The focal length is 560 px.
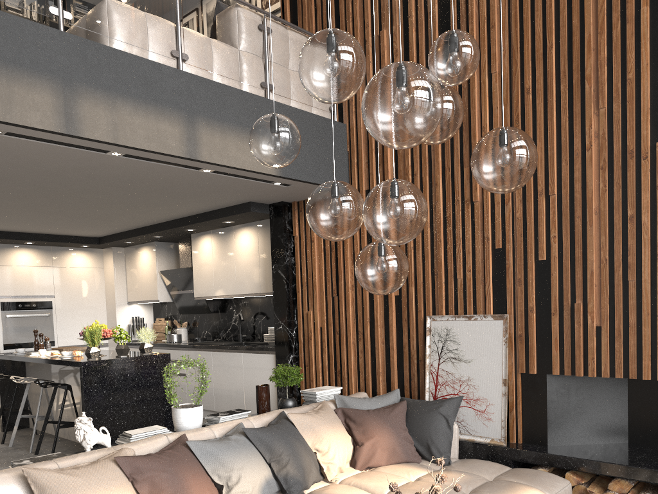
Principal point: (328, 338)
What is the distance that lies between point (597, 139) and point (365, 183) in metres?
2.00

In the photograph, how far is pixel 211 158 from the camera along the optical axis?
412 centimetres

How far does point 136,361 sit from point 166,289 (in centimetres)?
267

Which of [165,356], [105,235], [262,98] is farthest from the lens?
[105,235]

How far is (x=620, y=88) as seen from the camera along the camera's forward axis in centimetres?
369

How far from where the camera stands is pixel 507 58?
417 cm

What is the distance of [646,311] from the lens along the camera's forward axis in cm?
366

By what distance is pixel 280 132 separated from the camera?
1.93 meters

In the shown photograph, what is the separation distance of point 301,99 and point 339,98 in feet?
11.1

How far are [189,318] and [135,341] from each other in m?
1.01

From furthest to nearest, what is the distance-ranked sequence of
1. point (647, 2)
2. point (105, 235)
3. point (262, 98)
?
1. point (105, 235)
2. point (262, 98)
3. point (647, 2)

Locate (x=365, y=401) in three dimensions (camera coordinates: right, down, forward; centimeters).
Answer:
(29, 50, 447)

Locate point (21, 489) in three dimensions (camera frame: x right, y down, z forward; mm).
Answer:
(-1503, 738, 2749)

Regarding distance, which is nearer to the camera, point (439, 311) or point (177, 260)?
point (439, 311)

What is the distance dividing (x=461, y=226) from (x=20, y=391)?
17.8ft

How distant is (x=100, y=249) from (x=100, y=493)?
6.39 meters

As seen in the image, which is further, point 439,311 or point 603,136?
point 439,311

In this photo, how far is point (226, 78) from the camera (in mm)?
4341

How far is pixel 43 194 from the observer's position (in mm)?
4988

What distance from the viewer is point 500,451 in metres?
4.25

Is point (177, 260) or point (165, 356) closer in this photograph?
point (165, 356)

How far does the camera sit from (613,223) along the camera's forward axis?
3.78 m

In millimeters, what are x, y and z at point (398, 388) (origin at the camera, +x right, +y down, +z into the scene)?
(585, 420, 4715)
